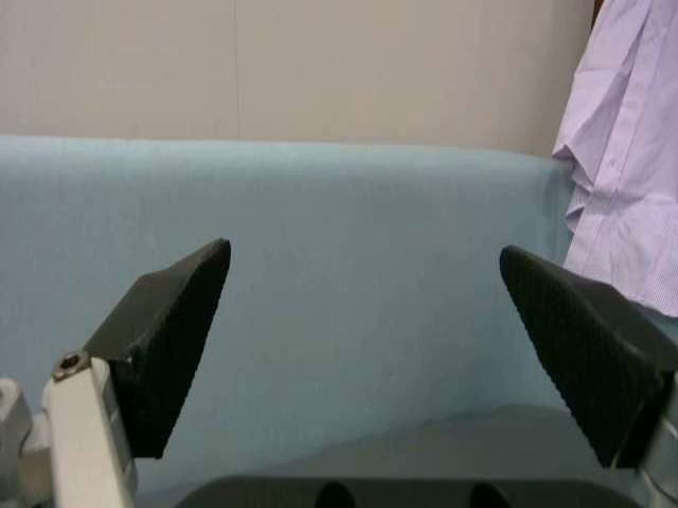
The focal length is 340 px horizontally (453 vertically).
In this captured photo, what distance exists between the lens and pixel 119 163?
497 mm

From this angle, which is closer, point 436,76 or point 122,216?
point 122,216

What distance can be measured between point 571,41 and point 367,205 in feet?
2.07

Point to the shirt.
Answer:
(624,160)

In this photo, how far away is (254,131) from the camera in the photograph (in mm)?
687

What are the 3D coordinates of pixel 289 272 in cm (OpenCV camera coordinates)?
(-7.5, 1.9, 56.0)

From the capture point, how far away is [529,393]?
69.7 cm

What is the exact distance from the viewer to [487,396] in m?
0.70

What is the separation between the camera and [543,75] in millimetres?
789

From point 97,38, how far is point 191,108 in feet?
0.55

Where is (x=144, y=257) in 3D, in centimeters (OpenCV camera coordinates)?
(-28.3, 0.1, 50.4)

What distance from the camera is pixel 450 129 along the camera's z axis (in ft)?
2.49

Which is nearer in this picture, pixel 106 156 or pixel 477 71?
pixel 106 156

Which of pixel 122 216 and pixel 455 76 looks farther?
pixel 455 76

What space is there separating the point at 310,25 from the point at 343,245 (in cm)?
34.8

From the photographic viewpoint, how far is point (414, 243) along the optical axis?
1.999 feet

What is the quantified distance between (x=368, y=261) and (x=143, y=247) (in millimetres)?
351

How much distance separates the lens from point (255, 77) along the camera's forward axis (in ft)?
2.20
